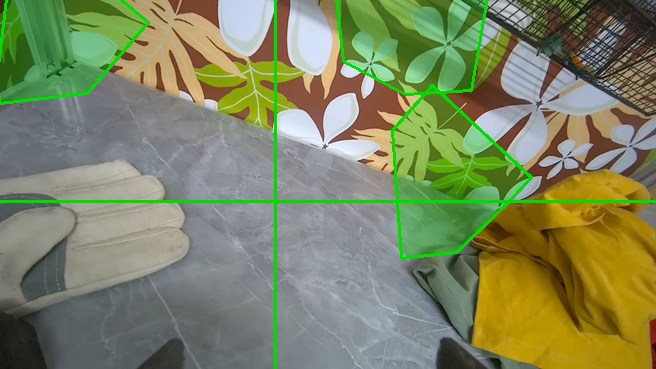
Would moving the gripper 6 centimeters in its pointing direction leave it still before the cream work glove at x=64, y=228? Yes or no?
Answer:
yes
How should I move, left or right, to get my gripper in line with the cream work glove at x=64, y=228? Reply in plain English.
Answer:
Should be left.
